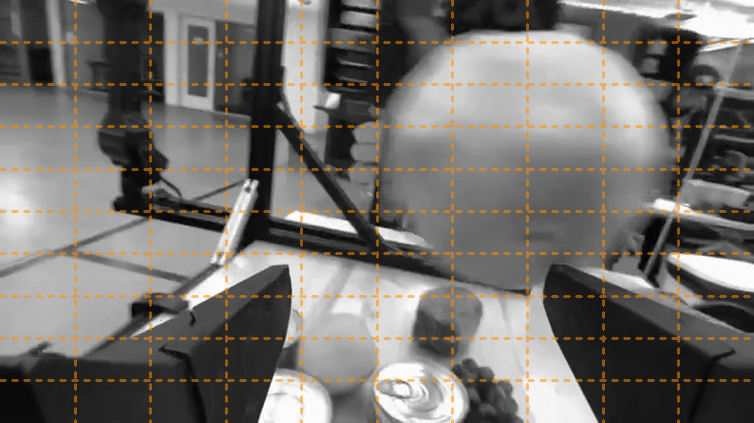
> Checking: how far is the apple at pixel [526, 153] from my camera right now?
10.3 centimetres
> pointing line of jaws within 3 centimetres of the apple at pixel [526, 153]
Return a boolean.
false
